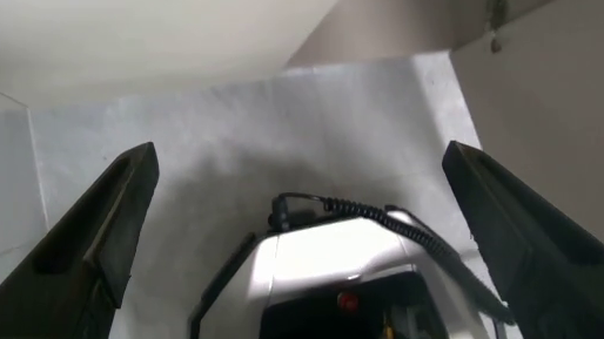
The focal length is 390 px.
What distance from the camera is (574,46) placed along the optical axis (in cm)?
59.6

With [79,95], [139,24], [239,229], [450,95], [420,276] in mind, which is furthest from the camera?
[450,95]

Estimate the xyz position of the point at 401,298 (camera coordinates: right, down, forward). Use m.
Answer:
(0.156, 0.205, 0.616)

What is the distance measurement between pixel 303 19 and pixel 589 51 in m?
0.451

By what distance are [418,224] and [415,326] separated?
0.164 m

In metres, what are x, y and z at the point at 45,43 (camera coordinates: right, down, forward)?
(-0.228, -0.112, 0.322)

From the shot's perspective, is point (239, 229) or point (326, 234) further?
point (239, 229)

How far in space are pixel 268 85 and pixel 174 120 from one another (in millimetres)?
201

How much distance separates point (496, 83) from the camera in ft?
2.412

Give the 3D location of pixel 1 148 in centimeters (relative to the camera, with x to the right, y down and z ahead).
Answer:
(-42.5, -3.0, 50.6)

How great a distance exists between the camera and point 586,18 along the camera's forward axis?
0.569 metres

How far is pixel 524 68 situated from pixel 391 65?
10.88 inches

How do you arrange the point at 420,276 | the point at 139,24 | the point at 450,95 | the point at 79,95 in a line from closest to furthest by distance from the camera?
the point at 139,24
the point at 79,95
the point at 420,276
the point at 450,95

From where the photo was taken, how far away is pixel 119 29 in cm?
32.9

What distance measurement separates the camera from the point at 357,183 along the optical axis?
846mm

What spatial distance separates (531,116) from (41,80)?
753 mm

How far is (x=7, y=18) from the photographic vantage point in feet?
0.882

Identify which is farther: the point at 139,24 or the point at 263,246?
the point at 263,246

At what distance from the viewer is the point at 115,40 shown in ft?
1.145

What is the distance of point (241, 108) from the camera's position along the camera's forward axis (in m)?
0.754

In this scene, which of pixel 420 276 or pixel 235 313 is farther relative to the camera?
pixel 420 276

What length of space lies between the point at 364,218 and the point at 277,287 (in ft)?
0.549

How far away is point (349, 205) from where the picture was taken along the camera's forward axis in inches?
23.61
